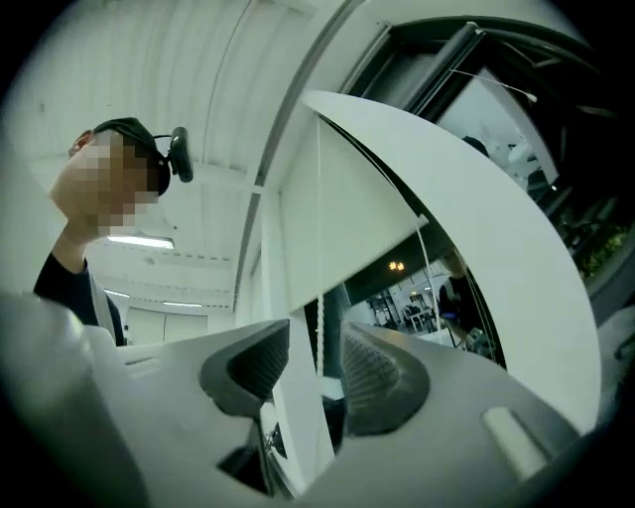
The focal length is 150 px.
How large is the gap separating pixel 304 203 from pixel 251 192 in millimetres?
850

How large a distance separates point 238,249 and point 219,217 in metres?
0.525

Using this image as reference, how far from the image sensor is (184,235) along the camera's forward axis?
1750mm

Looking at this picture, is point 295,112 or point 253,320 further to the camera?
point 253,320

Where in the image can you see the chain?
(319,337)

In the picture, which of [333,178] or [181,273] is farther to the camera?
[181,273]

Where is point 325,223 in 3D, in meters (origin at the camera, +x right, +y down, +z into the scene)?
(0.039, -0.102, 0.583)

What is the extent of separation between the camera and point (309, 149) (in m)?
0.834

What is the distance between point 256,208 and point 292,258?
1065 millimetres

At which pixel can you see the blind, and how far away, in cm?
[372, 203], 38.9 cm

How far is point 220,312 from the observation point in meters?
4.447

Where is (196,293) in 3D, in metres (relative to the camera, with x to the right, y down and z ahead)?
(-3.156, 1.159, 3.262)

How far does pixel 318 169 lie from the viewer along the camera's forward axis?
2.230 feet

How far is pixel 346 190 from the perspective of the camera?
49.0 centimetres

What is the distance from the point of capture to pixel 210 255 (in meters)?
2.257

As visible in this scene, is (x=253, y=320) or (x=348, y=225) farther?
(x=253, y=320)

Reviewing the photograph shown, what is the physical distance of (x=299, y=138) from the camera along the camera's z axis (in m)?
0.936

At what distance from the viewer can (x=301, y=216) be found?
0.805m

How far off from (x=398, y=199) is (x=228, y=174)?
58.99 inches
